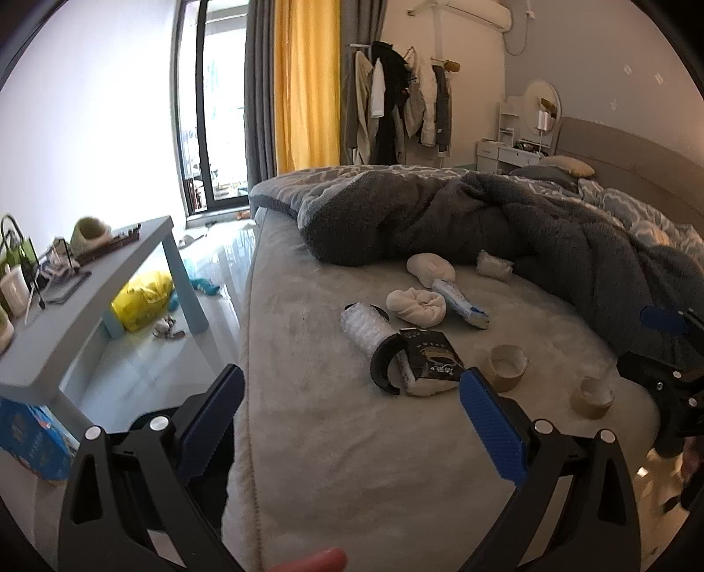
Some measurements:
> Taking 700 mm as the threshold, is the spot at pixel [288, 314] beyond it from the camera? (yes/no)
no
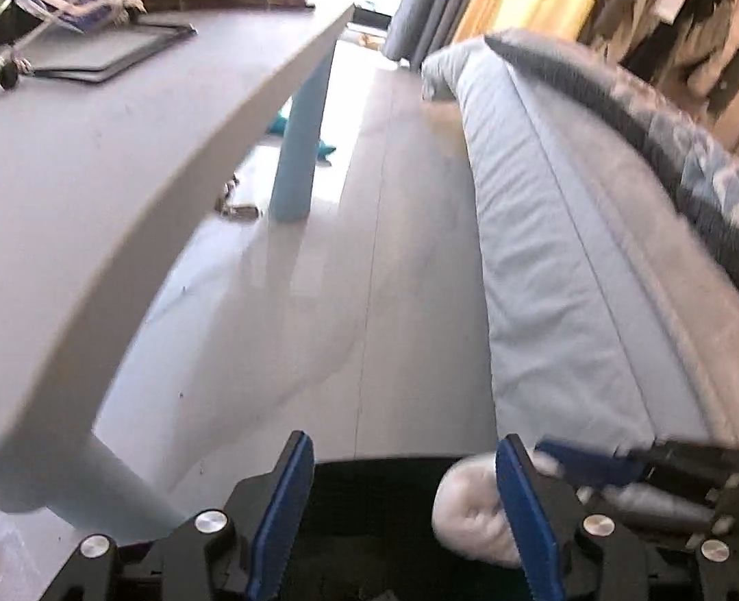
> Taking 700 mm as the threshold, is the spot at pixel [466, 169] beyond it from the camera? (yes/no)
yes
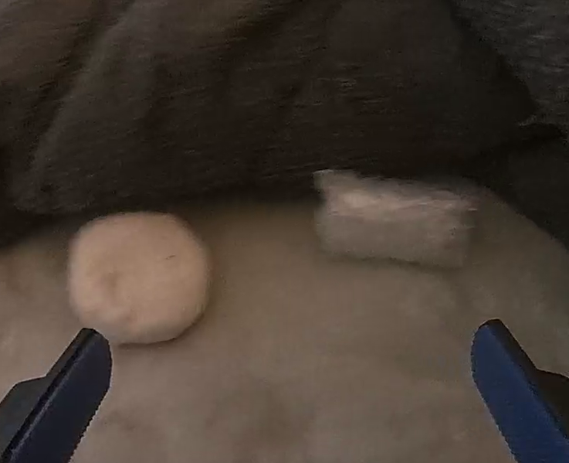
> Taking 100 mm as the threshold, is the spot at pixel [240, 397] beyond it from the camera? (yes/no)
yes
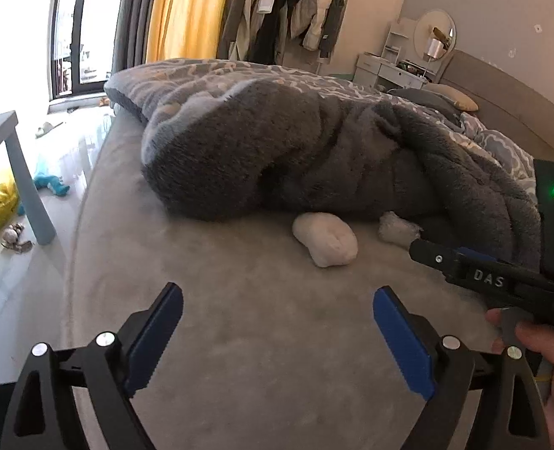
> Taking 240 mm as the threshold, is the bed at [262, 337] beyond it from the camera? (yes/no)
no
